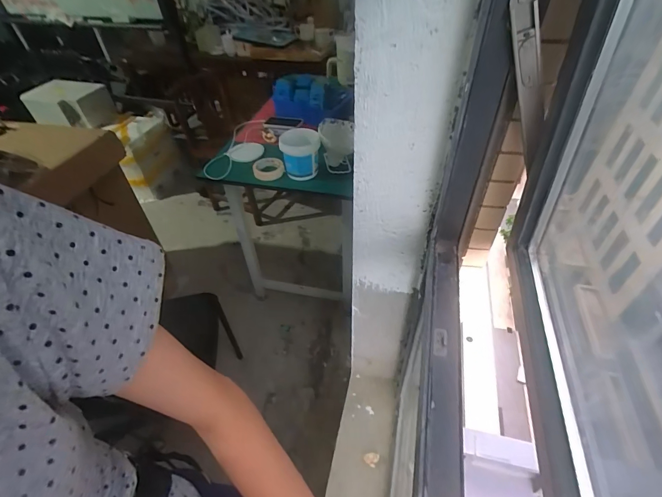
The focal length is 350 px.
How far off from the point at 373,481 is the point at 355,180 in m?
0.772

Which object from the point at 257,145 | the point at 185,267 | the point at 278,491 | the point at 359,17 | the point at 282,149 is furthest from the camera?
the point at 185,267

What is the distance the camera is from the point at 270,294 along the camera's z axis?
5.786 ft

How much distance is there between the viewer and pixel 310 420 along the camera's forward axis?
1344 millimetres

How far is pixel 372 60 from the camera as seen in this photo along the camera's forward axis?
46.5 cm

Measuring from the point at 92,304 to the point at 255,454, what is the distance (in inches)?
8.40

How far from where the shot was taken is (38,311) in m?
0.177

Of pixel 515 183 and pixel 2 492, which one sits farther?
pixel 515 183

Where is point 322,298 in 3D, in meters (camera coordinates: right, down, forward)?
(-0.039, 0.237, 1.670)

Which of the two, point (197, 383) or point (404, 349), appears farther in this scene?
point (404, 349)

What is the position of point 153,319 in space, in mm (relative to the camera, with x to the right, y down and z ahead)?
(-125, 50, 249)

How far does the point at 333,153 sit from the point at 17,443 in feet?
3.636

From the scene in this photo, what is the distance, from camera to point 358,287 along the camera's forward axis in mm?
833

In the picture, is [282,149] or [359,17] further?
[282,149]

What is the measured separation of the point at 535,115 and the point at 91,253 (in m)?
0.517

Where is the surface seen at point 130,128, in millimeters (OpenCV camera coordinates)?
(-1389, -833, 2446)

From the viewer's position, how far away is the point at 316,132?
45.96 inches

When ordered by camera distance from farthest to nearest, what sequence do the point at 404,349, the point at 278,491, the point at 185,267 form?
the point at 185,267 > the point at 404,349 > the point at 278,491

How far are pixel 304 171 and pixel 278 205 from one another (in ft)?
4.185

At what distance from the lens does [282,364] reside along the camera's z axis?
5.151ft

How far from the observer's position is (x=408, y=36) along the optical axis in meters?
0.440

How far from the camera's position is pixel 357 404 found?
3.489 ft

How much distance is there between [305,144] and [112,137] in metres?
0.789
